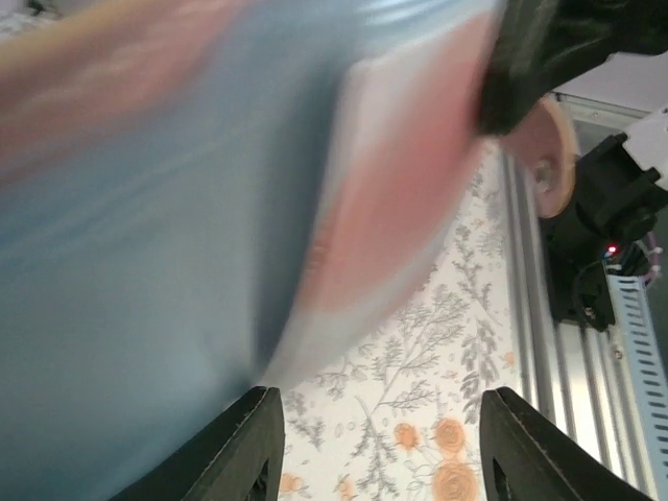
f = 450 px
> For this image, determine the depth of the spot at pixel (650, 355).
17.6 inches.
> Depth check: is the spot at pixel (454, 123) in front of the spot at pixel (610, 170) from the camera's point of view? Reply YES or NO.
YES
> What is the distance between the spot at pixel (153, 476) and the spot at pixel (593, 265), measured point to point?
Around 20.6 inches, point to point.
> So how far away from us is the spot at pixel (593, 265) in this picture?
Around 18.9 inches.
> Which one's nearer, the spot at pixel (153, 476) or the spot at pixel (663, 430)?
the spot at pixel (153, 476)
